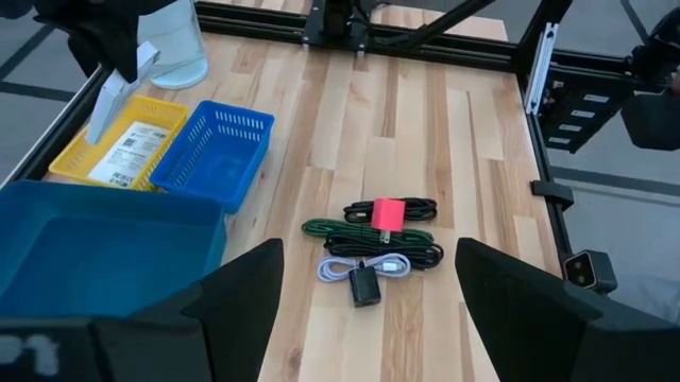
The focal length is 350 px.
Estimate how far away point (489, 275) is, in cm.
8.7
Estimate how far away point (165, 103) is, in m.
0.493
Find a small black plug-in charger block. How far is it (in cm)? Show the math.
Pixel: (362, 275)
Edge pixels: (360, 264), (368, 304)
Span in the image = √((368 − 360)² + (304 − 264)²) = 41 px
True span ≈ 4.6 cm
Depth = focal length × true span / span in the image = 350 × 4.6 / 41 = 39.3 cm
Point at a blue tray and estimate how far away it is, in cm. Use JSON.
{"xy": [104, 247], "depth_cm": 42.5}
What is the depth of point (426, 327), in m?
0.402
